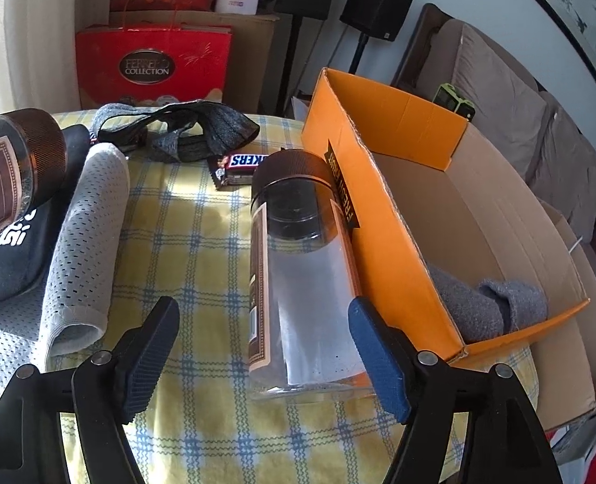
Operator: What margin of depth does the grey sock seen at column 499, row 298 have over the orange box seen at column 391, row 237?
Robot: 7.5 centimetres
Operator: Depth-wise, how much farther is pixel column 496, row 264 than the near-empty jar seen at column 299, row 269?
Robot: 15.1 centimetres
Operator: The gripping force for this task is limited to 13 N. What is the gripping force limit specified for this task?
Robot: 13 N.
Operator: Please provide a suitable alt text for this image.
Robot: A two-fingered gripper faces a clear container lying beside an open cardboard box and other household items.
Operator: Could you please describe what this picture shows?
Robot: The picture shows black gripper fingers in front of a clear container with a brown lid, an open orange box holding grey fabric, a Snickers bar, a dark strap and a rolled white perforated material, with a sofa in the background.
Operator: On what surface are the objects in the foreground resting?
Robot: A yellow and blue plaid cloth.
Operator: How far away does the checked cloth seen at column 186, row 214 sit from the point where this was shot?
Robot: 21.2 centimetres
Operator: How much farther into the scene does pixel column 433, row 50 lie than pixel column 213, row 43?
Robot: 34.6 centimetres
